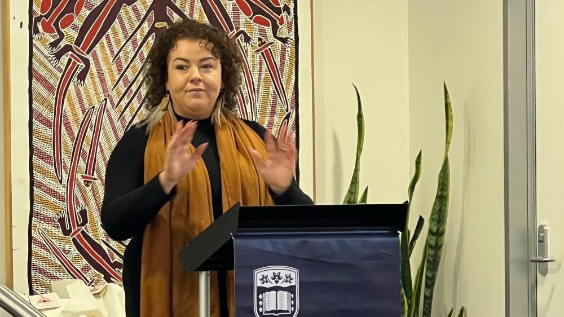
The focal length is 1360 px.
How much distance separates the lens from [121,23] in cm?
502

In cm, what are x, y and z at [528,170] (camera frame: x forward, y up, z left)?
(454, -4, -82)

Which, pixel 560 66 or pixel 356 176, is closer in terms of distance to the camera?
pixel 560 66

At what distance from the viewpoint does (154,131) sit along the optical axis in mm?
4879

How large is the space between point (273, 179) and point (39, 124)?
33.7 inches

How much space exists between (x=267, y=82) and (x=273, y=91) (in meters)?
0.05

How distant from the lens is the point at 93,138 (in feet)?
16.2

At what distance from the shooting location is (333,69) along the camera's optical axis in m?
5.49

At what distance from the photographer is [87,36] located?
4.95 m

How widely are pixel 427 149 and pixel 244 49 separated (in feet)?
3.01

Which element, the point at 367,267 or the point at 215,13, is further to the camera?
the point at 215,13

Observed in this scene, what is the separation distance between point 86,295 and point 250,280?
1834 millimetres

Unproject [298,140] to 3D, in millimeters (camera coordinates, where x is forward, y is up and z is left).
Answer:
(5273, 69, -64)

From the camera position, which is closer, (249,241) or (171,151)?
(249,241)

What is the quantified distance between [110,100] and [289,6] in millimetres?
839

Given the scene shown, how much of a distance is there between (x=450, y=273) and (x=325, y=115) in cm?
80

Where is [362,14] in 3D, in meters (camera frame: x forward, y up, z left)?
(5.59, 0.59, -0.33)

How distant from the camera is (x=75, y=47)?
4.93 meters

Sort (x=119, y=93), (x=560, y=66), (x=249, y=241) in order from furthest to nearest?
(x=119, y=93) → (x=560, y=66) → (x=249, y=241)

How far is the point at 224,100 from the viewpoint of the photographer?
5031 mm

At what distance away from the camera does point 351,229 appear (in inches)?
125

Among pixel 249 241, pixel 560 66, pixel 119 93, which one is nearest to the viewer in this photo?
pixel 249 241

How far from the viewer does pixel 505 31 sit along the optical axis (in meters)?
4.58
